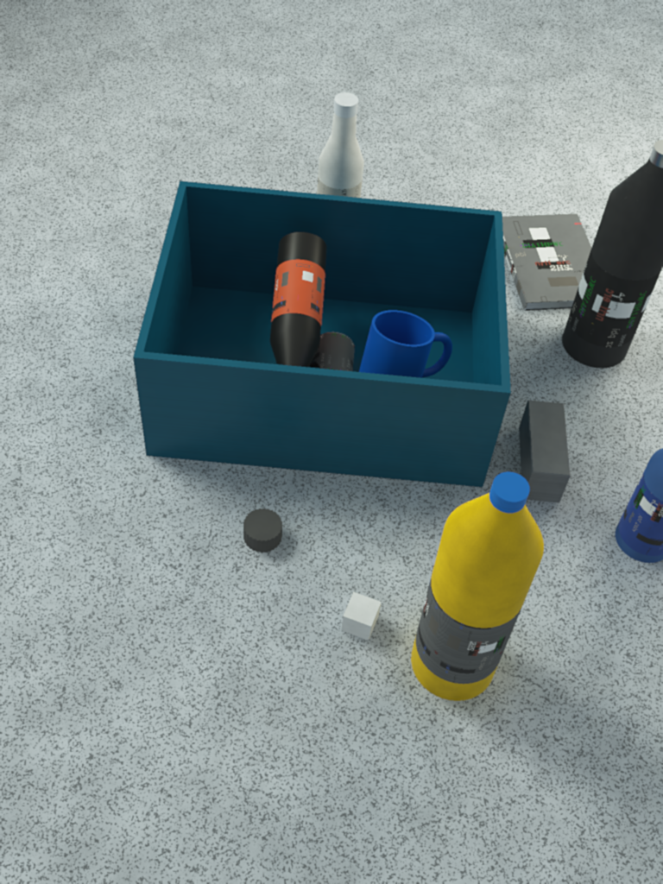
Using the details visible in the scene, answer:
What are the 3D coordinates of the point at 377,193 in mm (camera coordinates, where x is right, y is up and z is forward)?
(69, 373, 1549)

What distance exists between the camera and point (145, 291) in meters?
1.390

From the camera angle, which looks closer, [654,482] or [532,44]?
[654,482]

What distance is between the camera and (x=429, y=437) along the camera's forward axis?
1.153 meters

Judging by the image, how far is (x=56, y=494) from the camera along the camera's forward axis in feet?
3.860

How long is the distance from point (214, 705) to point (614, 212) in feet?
2.314

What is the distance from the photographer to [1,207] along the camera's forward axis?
147.9 centimetres

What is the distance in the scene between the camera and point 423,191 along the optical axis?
5.117 feet

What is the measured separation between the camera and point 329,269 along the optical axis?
4.447 ft

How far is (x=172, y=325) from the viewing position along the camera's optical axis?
126.1 cm

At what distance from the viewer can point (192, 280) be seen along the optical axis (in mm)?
1389

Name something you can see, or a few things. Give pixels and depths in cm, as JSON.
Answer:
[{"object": "bottle", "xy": [298, 299], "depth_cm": 122.1}, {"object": "cube", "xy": [361, 615], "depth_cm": 106.7}]

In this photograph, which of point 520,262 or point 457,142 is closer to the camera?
point 520,262

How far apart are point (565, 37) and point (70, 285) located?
1.043 metres

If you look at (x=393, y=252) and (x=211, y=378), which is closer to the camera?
(x=211, y=378)

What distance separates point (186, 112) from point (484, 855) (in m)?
1.204

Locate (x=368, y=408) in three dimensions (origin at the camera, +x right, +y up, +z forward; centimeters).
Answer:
(4.0, 3.6, 112.2)

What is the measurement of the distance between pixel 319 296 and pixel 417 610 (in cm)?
39.5
